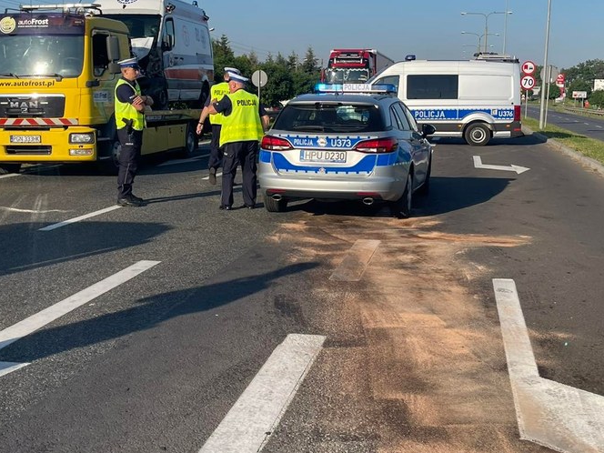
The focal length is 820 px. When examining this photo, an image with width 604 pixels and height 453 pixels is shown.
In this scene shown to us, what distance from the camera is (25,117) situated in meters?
13.5

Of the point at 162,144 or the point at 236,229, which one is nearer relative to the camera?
the point at 236,229

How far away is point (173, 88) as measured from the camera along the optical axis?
18.9 m

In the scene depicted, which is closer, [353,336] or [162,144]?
[353,336]

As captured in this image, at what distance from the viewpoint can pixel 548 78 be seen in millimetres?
36928

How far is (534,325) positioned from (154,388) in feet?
9.00

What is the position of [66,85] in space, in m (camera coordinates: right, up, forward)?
(-3.88, 2.32, 13.44)

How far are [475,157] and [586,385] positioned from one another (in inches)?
667

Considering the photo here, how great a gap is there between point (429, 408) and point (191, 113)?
15.2 m

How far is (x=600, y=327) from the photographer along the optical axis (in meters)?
5.70

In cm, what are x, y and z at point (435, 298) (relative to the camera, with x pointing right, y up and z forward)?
(105, -57, 642)

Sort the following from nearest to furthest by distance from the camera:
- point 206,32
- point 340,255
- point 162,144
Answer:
point 340,255 < point 162,144 < point 206,32

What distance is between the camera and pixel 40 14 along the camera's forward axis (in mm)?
13724

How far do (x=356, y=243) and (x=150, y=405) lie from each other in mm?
4862

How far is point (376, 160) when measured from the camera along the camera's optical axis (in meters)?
9.82

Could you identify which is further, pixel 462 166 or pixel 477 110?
pixel 477 110

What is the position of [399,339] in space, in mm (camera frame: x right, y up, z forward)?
(635, -734, 5327)

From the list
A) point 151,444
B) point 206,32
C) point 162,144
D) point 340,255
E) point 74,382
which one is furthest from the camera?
point 206,32

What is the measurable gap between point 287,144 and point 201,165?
747 cm

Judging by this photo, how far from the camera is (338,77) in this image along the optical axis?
125 feet

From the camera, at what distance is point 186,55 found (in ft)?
64.5

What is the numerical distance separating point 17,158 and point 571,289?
9.90 meters

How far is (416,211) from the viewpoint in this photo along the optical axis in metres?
11.4
